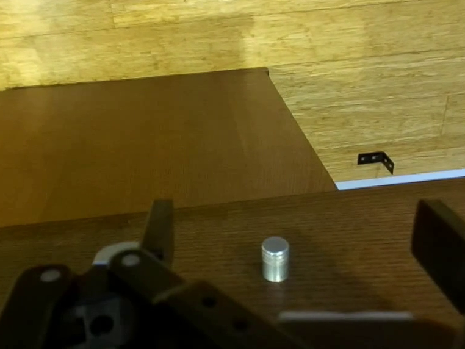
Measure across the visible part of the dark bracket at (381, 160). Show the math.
Real size ~ 12.2 cm
Edges: (359, 154), (394, 165)
Size in pixels = sqrt((394 - 359)**2 + (165 - 154)**2) = 37 px
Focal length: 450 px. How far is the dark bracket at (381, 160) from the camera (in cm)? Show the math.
Distance from the camera = focal length * real size / size in pixels = 450 * 12.2 / 37 = 148.4 cm
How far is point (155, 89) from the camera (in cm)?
115.5
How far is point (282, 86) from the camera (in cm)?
130.2
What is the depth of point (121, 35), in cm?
118.2
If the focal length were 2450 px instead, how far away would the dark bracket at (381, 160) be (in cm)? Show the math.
Distance from the camera = focal length * real size / size in pixels = 2450 * 12.2 / 37 = 807.8 cm
